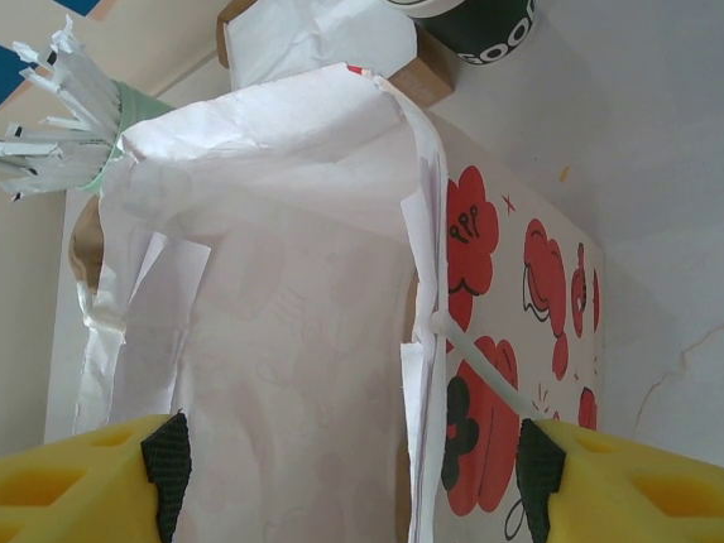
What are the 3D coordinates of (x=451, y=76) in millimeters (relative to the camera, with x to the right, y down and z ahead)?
(73, -159, 404)

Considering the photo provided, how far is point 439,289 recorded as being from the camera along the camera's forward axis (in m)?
0.117

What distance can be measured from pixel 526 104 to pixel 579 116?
0.041 m

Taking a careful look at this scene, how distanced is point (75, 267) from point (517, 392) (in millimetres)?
527

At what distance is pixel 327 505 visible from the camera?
0.271 m

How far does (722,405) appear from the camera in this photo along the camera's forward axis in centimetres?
27.0

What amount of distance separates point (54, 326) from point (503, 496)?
81.5 cm

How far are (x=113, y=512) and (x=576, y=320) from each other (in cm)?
23.1

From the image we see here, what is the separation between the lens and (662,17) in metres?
0.317

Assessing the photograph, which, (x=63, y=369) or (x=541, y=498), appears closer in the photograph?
(x=541, y=498)

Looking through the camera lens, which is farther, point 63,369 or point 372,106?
point 63,369

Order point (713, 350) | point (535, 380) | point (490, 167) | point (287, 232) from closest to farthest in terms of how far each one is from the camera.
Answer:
1. point (490, 167)
2. point (535, 380)
3. point (287, 232)
4. point (713, 350)

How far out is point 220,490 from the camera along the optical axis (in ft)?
0.723

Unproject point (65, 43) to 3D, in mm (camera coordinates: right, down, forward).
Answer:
(-230, -177, 371)

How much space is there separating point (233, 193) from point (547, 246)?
135mm

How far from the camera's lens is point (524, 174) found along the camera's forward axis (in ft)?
1.164

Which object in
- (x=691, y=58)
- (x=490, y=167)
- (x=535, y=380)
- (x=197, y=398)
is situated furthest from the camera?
(x=691, y=58)

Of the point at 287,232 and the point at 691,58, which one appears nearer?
the point at 287,232

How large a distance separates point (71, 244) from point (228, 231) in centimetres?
43.0

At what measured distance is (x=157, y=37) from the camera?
24.29 inches

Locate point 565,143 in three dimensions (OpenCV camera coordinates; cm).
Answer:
(13.9, -8.8, 34.1)

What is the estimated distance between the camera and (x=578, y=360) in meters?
0.250

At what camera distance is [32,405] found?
2.643 ft
